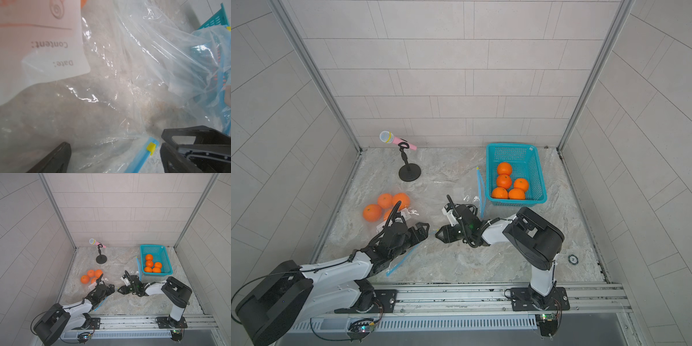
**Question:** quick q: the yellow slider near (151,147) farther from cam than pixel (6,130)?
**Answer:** yes

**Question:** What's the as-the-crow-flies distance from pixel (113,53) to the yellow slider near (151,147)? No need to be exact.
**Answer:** roughly 14 centimeters

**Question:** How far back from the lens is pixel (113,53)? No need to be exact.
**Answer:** 15 centimeters or so.

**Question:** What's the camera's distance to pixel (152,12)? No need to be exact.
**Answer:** 24 centimeters or so.

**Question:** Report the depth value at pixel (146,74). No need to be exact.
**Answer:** Approximately 18 centimeters.

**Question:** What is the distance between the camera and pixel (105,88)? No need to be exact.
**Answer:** 13 centimeters.

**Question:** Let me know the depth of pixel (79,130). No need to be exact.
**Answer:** It's about 10 centimeters away.

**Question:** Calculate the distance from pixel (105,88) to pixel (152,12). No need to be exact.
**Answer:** 23 centimeters or so.

